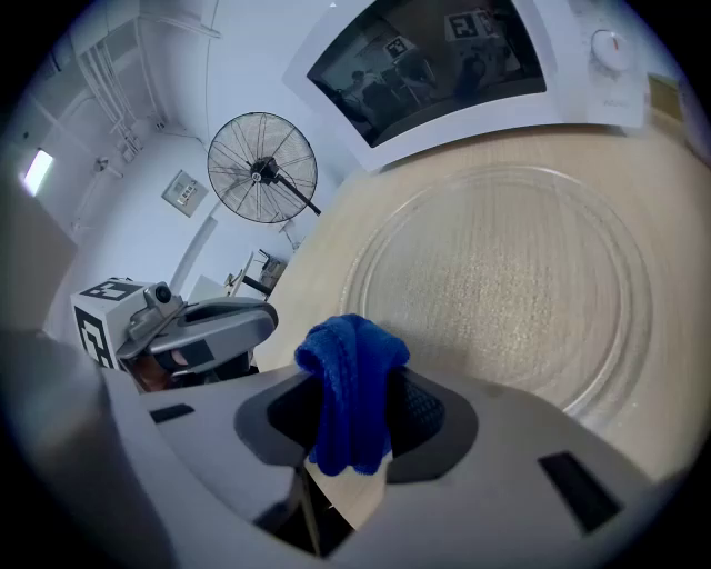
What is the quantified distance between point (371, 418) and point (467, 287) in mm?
100

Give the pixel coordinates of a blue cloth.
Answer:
(349, 378)

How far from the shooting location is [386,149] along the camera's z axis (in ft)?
0.81

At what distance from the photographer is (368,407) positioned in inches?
2.82

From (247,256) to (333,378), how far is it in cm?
272.1

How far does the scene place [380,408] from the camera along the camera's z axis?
0.238 ft

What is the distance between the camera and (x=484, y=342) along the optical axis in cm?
8.1

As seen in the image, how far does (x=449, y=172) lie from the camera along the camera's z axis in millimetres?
176

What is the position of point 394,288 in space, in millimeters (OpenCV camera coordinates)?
(32, 8, 145)

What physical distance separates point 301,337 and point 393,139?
327 mm

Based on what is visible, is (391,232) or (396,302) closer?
(396,302)

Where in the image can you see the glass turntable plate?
(501, 278)

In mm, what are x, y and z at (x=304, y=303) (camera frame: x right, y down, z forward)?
(-78, 36, 237)

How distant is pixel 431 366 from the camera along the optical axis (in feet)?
0.31

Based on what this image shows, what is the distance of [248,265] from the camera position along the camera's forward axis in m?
1.32

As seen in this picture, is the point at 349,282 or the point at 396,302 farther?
the point at 349,282

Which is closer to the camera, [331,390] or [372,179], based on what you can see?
[331,390]

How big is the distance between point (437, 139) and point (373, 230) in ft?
0.56

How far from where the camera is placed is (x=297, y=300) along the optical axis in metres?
0.26
